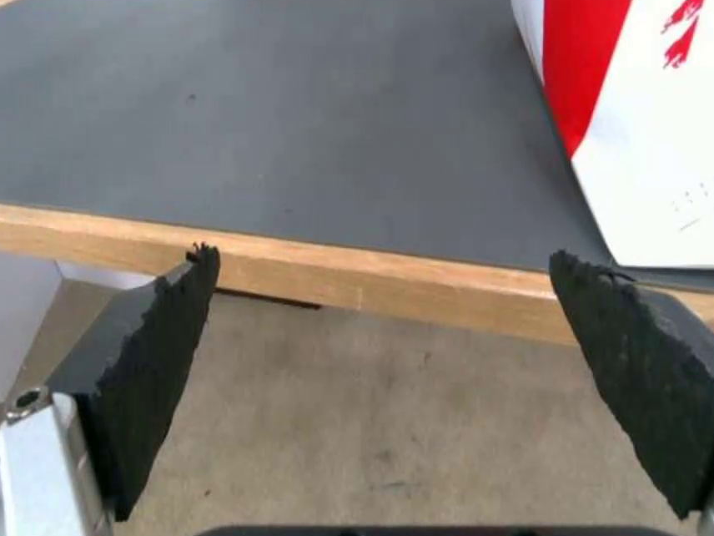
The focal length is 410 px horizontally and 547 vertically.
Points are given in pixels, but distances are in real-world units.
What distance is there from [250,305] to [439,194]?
109.3 cm

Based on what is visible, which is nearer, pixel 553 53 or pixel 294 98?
pixel 553 53

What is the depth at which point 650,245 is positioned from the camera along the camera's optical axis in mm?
219

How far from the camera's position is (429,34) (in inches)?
16.88

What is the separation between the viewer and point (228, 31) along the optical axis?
1.576ft

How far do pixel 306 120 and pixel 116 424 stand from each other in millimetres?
287

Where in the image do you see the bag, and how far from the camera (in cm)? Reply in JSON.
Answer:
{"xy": [662, 111], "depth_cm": 18.6}

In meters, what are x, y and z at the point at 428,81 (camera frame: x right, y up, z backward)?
(0.063, 0.125, -0.366)

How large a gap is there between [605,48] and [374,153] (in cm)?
15.3

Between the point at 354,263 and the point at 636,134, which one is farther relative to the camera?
the point at 354,263

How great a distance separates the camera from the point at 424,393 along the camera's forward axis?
1059 millimetres

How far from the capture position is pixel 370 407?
104.2cm

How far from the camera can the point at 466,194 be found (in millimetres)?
269

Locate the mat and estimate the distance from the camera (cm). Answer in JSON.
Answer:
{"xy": [287, 111], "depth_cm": 35.4}

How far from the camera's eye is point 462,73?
372 mm

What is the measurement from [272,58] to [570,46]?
0.296 metres

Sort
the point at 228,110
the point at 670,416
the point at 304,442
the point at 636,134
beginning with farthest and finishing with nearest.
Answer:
1. the point at 304,442
2. the point at 228,110
3. the point at 636,134
4. the point at 670,416

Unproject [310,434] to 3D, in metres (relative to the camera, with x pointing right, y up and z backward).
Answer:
(-0.114, -0.306, -1.003)

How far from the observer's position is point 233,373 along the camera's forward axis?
3.676 ft
